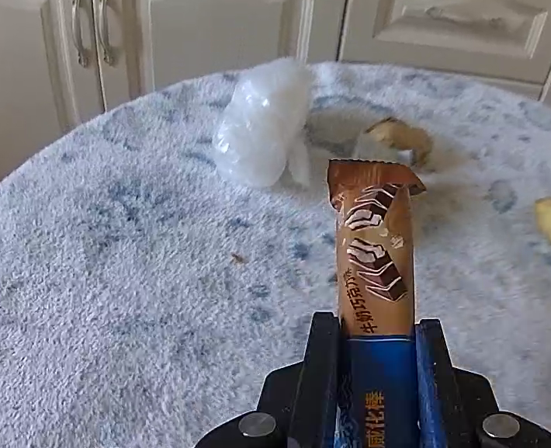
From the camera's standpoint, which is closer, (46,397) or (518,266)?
(46,397)

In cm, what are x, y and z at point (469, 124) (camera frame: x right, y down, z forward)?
(13.5, -7.0, 32.5)

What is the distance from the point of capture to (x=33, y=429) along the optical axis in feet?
0.530

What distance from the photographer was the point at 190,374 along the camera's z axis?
184 millimetres

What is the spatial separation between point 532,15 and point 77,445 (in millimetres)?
849

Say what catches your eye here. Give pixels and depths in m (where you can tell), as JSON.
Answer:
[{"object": "blue-white fuzzy cover", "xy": [101, 289], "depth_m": 0.213}, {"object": "crumpled clear plastic bag", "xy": [264, 126]}]

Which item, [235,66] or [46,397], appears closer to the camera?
[46,397]

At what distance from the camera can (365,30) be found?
2.389 feet

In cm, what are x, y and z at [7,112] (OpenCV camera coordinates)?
(-50.4, -19.5, 80.0)

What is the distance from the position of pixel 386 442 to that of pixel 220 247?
0.148 m

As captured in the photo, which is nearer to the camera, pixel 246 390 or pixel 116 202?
pixel 246 390

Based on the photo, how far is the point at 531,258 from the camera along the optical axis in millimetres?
232

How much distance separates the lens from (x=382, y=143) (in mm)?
279

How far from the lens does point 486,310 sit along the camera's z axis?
0.208m

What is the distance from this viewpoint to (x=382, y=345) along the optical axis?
11.1cm

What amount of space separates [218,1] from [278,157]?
1.753 ft

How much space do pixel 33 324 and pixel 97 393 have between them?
47 mm

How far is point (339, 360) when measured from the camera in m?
0.104
